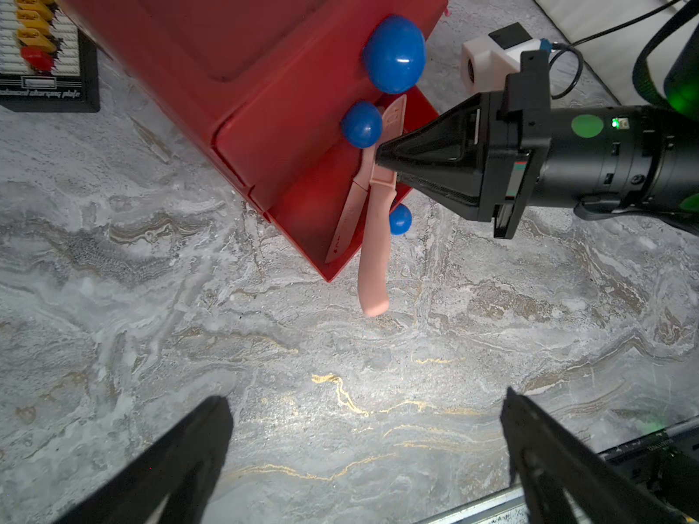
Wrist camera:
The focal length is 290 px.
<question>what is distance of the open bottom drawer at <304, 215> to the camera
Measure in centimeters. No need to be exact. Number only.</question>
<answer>31</answer>
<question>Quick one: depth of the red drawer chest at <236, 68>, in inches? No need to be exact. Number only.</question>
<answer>4</answer>
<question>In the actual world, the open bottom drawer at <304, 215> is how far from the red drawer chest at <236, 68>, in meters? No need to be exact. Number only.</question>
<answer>0.20</answer>
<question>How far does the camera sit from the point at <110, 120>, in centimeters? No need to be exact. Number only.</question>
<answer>29</answer>
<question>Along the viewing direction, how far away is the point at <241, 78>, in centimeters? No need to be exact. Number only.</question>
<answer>11</answer>
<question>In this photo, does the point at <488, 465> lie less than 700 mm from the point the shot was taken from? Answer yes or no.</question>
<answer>Yes</answer>
